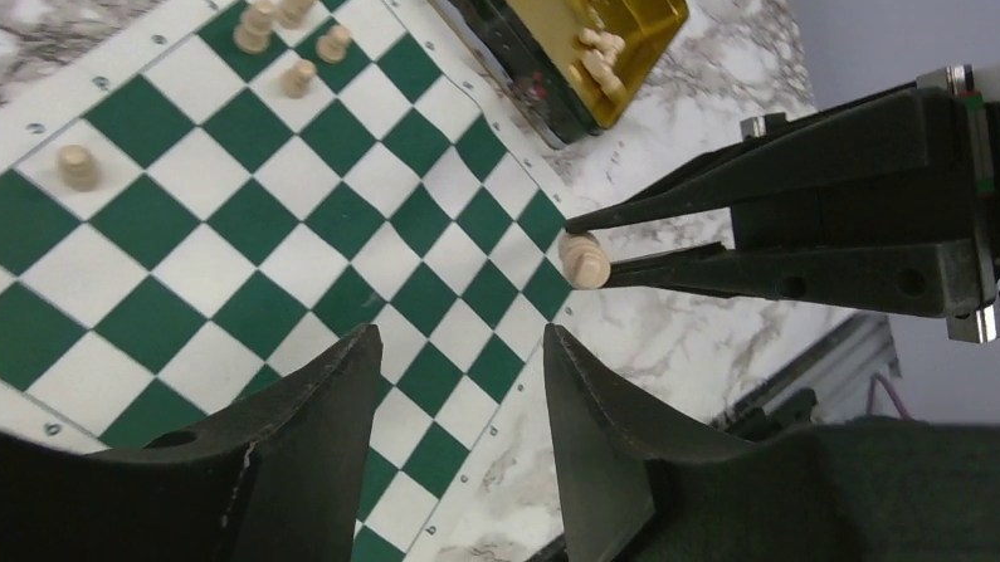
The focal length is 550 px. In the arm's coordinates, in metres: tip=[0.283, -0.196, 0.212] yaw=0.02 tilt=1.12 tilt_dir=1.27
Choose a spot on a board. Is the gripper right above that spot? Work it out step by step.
Board: at (291, 219)
Going straight down, the gripper lands at: (283, 343)
Offset right in the picture: about 0.000 m
Offset up in the picture: about 0.072 m
Picture right, in the arm's axes = (cos(yaw), sin(yaw)) = (cos(0.02), sin(0.02)) = (1.000, 0.020)
Picture up, in the arm's axes = (-sin(yaw), cos(yaw)) = (-0.020, 1.000)
Move = offset right * picture right + offset up * picture up = 0.000 * (1.000, 0.020) + 0.072 * (-0.020, 1.000) = (-0.001, 0.072) m
New position = tip + move = (0.283, -0.196) + (-0.001, 0.072) = (0.282, -0.124) m
Distance to move = sqrt((-0.001)^2 + 0.072^2) = 0.072 m
Lined up (within 0.02 m)? 0.072 >= 0.02, so no
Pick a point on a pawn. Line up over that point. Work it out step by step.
Pawn: at (76, 165)
Going straight down, the gripper lands at: (283, 343)
Offset right in the picture: about -0.100 m
Offset up in the picture: about 0.075 m
Picture right, in the arm's axes = (cos(yaw), sin(yaw)) = (cos(0.02), sin(0.02)) = (1.000, 0.020)
Picture up, in the arm's axes = (-sin(yaw), cos(yaw)) = (-0.020, 1.000)
Move = offset right * picture right + offset up * picture up = -0.100 * (1.000, 0.020) + 0.075 * (-0.020, 1.000) = (-0.102, 0.073) m
New position = tip + move = (0.283, -0.196) + (-0.102, 0.073) = (0.181, -0.123) m
Distance to move = sqrt((-0.102)^2 + 0.073^2) = 0.125 m
Lined up to begin with (within 0.02 m)? 0.125 >= 0.02, so no
